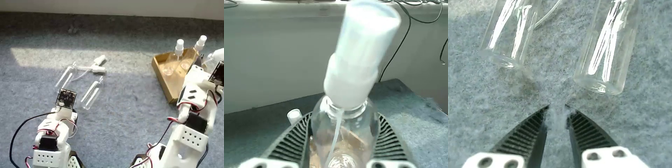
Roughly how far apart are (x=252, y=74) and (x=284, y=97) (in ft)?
0.36

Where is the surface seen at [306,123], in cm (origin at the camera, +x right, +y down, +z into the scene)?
(-2.3, 2.6, 10.4)

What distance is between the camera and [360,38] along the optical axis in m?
0.06

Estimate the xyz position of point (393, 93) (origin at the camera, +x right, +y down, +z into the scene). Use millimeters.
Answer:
(179, 32, 530)

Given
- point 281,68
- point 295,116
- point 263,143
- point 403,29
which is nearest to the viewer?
point 295,116

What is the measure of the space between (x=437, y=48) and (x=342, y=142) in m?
0.70

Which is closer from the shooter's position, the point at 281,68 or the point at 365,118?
the point at 365,118

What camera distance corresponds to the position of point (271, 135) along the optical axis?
14.50 inches

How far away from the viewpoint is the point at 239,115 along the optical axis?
0.42 m

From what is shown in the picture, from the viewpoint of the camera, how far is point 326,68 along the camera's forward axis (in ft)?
1.58

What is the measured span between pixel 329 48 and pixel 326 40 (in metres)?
0.02

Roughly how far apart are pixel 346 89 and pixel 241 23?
376 mm

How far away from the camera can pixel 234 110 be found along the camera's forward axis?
1.411ft

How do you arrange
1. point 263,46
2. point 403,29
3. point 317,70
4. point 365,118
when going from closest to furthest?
point 365,118
point 263,46
point 317,70
point 403,29

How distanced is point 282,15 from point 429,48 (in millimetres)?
546

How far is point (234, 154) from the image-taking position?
32.5 centimetres

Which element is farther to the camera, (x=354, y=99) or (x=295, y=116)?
(x=295, y=116)

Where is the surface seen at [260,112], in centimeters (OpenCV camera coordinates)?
(-21.7, 7.7, 43.3)

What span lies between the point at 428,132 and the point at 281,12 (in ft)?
1.49

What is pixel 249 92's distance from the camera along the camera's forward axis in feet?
1.39

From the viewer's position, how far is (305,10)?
38.1 cm

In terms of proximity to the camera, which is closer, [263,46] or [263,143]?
[263,143]

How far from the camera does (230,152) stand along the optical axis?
0.33 meters
